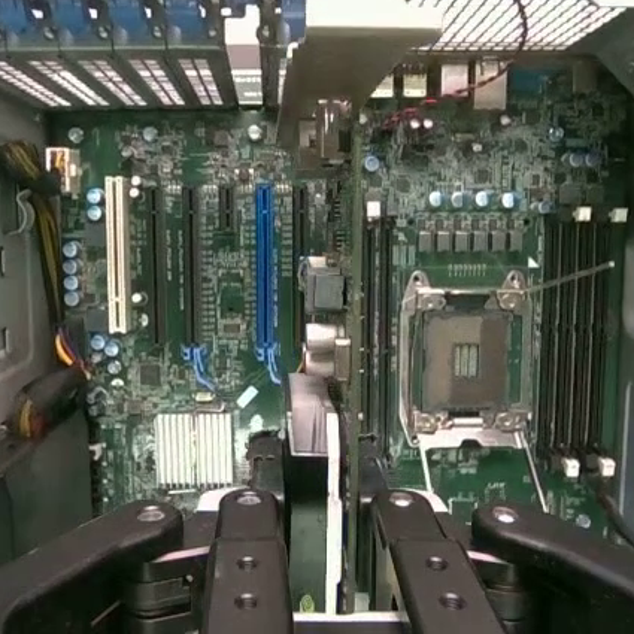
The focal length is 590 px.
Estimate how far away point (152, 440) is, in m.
0.34
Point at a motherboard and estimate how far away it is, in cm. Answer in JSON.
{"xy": [418, 275], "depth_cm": 33.5}
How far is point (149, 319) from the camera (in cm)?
33.5
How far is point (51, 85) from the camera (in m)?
0.27
